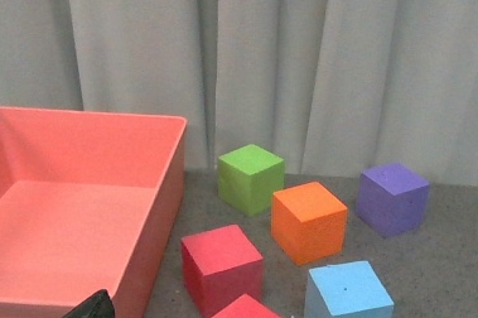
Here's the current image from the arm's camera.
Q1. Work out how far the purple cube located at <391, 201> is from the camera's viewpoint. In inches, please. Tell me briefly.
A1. 22.8 inches or so.

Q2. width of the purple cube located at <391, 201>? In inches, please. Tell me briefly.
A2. 3.1 inches or so.

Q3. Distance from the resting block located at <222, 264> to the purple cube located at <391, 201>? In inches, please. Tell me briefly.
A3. About 9.0 inches, straight-line.

